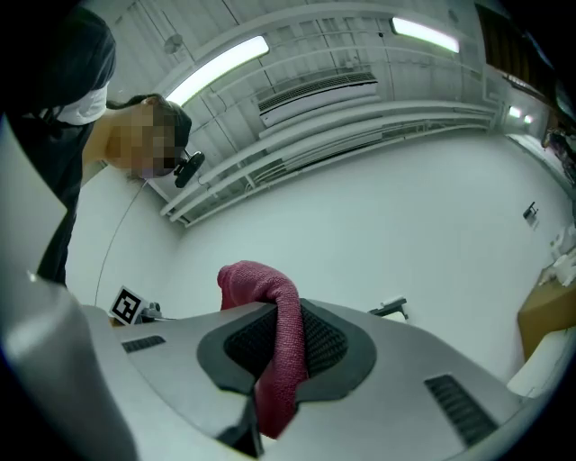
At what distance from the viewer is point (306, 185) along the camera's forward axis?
137.6 cm

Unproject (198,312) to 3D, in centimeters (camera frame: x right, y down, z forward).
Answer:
(-75.7, 69.4, 91.7)

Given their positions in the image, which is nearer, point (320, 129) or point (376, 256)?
point (376, 256)

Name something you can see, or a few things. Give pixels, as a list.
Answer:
- pink cloth (289, 349)

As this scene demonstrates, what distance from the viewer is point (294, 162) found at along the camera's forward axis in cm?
148.5

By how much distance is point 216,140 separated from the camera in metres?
1.409

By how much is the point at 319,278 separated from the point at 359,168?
3.743ft

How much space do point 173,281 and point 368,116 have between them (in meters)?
2.904

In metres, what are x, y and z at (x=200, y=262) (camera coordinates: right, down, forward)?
(-0.953, 0.348, 1.298)

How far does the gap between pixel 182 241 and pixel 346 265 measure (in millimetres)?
2250

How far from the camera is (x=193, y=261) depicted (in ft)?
4.479

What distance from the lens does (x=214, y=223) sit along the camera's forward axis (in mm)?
1659

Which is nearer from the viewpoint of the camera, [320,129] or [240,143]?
[320,129]

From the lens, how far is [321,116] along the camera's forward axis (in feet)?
3.501

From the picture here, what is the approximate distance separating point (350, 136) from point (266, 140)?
91.9 cm

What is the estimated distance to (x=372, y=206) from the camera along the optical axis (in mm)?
904

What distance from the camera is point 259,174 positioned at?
5.164 feet

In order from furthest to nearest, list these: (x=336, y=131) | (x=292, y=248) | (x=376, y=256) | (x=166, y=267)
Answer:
1. (x=166, y=267)
2. (x=336, y=131)
3. (x=292, y=248)
4. (x=376, y=256)
